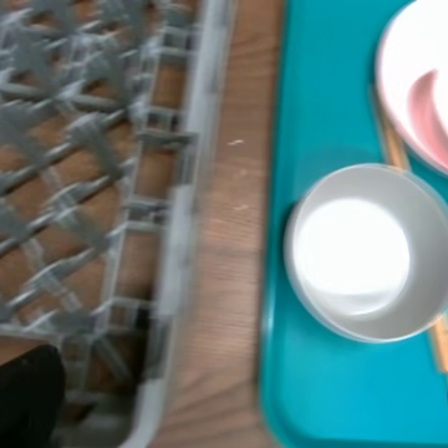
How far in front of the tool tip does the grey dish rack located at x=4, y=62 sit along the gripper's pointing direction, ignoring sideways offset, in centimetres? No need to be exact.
25

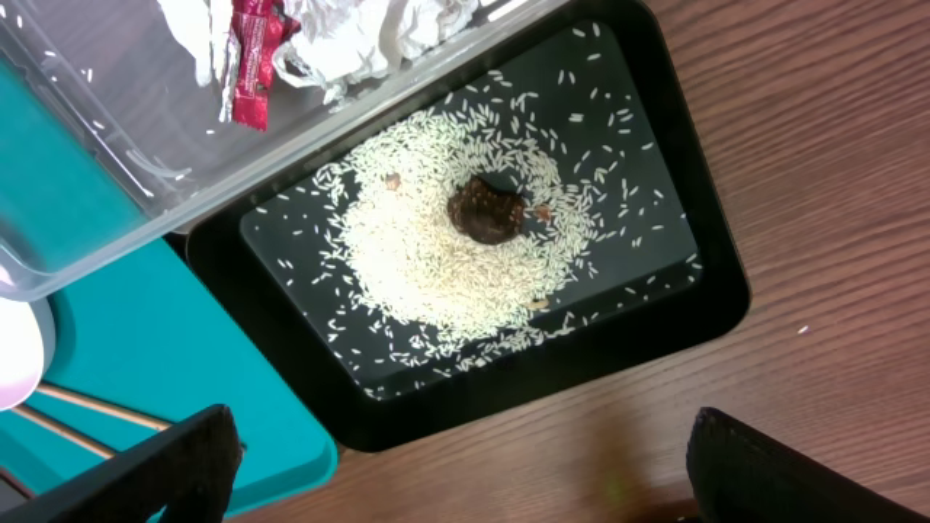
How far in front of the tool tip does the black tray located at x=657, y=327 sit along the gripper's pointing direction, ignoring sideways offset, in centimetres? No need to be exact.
17

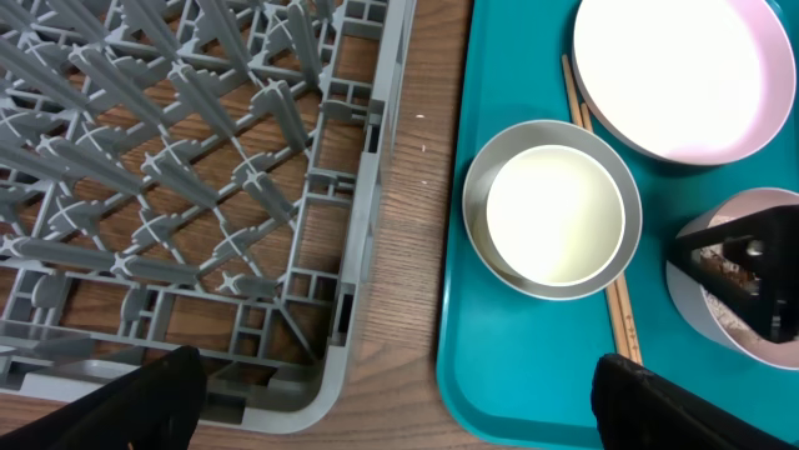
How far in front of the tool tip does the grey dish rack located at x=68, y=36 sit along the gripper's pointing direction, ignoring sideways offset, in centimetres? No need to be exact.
25

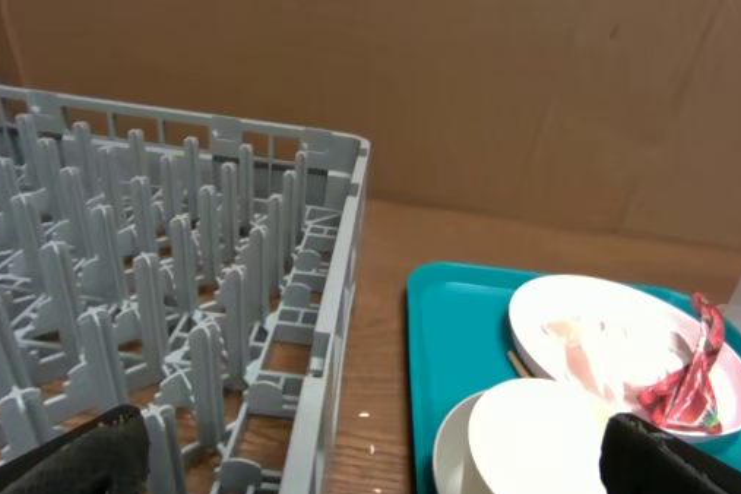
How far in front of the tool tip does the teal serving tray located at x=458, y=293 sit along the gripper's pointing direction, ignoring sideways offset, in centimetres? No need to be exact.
32

